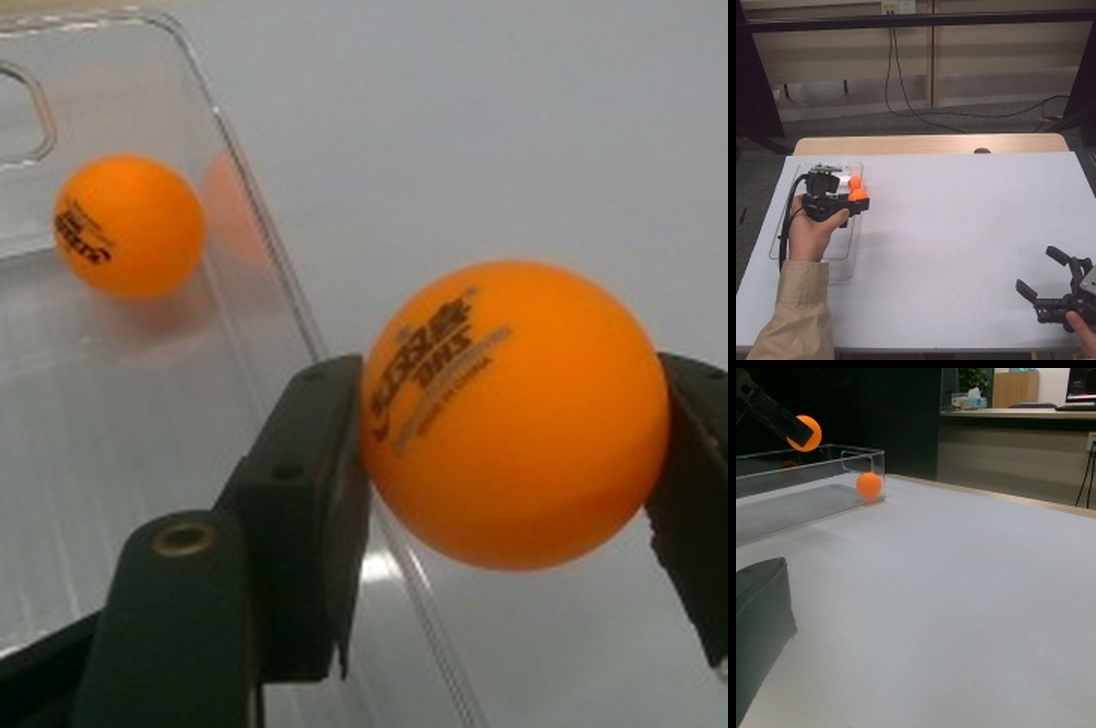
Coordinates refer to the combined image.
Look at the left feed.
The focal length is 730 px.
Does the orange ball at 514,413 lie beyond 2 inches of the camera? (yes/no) yes
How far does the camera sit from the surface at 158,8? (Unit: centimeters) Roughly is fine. 30 centimeters
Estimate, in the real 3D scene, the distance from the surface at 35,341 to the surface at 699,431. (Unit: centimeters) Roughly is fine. 20 centimeters
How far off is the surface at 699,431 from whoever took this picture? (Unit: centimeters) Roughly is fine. 7 centimeters
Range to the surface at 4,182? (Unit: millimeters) 249 millimeters
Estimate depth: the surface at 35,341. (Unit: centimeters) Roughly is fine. 22 centimeters
